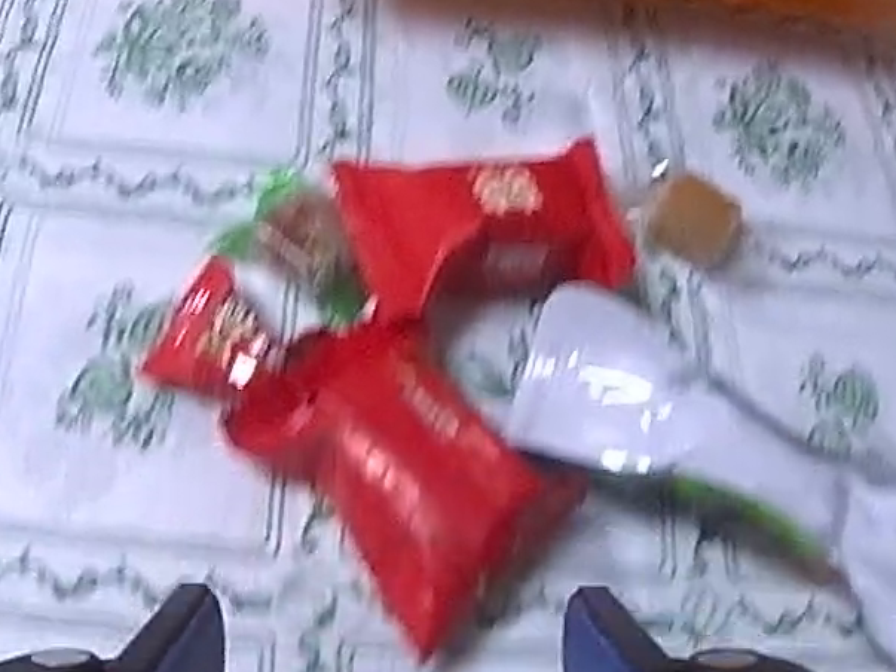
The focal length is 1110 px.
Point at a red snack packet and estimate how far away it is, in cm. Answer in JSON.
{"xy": [502, 228], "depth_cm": 24.7}
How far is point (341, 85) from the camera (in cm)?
29.2
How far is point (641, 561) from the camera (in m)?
0.239
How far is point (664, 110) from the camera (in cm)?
30.8
